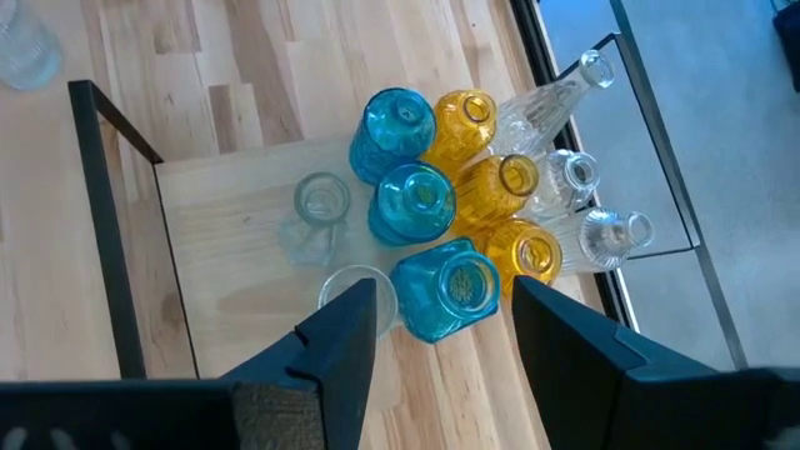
- How far forward along the approach axis does the amber-yellow vase located at <465, 110> sit relative to the gripper's fingertips?
- 26.1 cm
- How far forward along the approach axis does the teal-blue vase located at <445, 280> sit relative to the gripper's fingertips?
- 14.7 cm
- Work out how far left or right the amber-yellow vase located at <465, 110> is from the claw.
- 3.8 cm to the right
